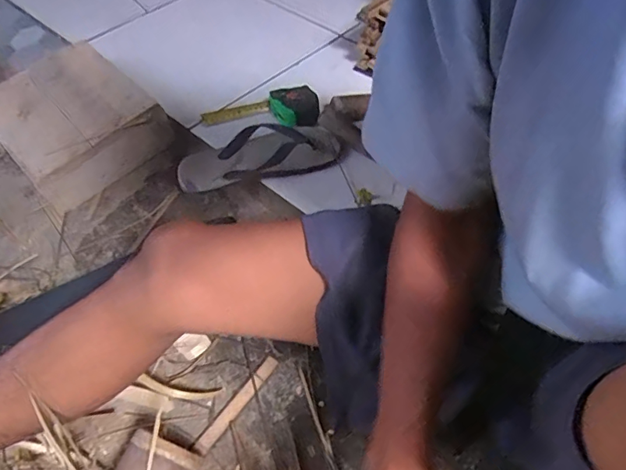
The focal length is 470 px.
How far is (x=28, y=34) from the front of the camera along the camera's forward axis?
3.142ft

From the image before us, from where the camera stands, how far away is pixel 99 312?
1.565ft

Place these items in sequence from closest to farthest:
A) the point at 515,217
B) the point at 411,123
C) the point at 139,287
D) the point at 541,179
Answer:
the point at 541,179 → the point at 515,217 → the point at 411,123 → the point at 139,287

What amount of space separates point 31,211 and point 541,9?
0.80m

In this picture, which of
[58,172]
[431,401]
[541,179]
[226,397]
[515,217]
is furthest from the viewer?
[58,172]

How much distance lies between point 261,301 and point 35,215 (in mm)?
502

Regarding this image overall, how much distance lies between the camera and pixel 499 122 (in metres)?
0.25

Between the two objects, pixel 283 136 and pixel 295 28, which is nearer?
pixel 283 136

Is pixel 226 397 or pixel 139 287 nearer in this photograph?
pixel 139 287

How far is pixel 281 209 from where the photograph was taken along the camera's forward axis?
29.06 inches

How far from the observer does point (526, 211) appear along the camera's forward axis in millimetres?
267

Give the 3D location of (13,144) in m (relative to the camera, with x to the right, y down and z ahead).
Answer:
(-0.452, -0.136, 0.705)

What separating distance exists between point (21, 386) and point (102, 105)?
1.464ft

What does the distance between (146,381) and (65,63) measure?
0.56 meters

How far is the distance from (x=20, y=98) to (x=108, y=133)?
0.582 feet

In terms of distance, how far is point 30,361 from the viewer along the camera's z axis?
47.9 cm

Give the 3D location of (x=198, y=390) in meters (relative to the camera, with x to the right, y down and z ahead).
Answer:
(-0.140, 0.189, 0.570)

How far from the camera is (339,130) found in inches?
29.95

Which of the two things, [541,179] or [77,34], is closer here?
[541,179]

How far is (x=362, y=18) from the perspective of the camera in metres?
0.81

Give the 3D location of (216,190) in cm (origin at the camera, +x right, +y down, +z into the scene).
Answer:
(-15.0, -6.9, 72.6)

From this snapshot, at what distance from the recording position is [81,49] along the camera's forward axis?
0.85m

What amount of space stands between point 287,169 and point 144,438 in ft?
1.34
